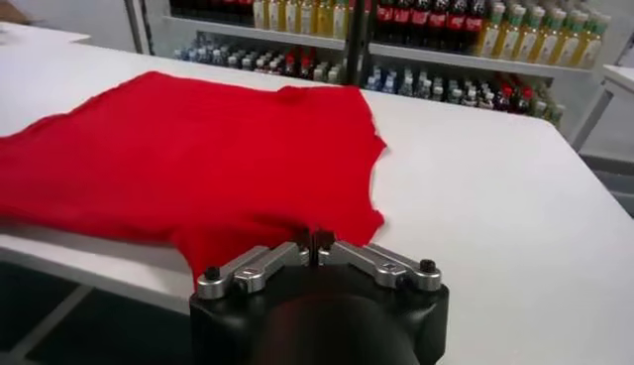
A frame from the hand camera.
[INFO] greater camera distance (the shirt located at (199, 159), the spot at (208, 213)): shirt located at (199, 159)
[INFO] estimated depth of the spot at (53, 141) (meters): 0.46
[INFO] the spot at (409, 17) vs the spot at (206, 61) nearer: spot at (409, 17)
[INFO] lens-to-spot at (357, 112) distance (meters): 0.61
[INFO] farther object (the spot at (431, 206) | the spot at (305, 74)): spot at (305, 74)
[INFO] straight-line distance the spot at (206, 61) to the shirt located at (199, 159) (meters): 1.34
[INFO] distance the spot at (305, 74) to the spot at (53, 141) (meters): 1.20
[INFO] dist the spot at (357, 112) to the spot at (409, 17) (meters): 0.95
